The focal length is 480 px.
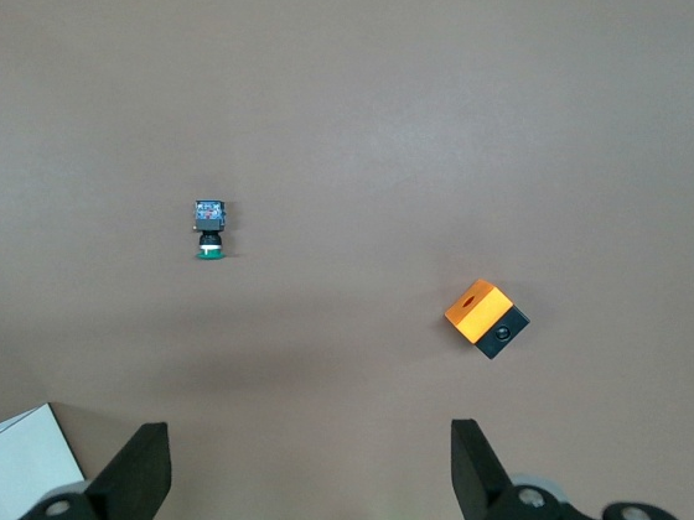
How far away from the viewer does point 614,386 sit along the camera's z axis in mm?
693

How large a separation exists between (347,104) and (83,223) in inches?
15.97

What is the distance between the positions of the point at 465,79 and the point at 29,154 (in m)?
0.612

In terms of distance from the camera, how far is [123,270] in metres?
0.675

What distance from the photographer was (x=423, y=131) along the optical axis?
0.654 meters

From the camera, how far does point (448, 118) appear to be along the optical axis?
0.652 metres

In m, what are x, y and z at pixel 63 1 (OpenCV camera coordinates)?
(-0.384, -0.350, 0.635)

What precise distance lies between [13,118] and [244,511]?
655 mm

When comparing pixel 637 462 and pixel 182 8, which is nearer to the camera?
pixel 182 8

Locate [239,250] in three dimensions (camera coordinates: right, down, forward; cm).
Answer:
(-15.0, -1.3, 67.2)

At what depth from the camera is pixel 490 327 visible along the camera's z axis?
604mm

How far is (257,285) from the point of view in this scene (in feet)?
2.223

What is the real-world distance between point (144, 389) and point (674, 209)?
0.794 meters

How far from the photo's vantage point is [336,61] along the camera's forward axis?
2.113 ft

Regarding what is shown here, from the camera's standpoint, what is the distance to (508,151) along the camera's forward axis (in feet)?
2.157

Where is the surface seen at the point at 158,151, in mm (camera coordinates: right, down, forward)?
(-262, -150, 658)

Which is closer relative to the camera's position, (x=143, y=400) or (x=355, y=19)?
(x=355, y=19)

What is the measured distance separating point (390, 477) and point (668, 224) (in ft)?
1.756

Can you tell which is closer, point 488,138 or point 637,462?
point 488,138

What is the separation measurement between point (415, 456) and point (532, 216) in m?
0.385

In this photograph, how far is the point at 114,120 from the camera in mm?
653
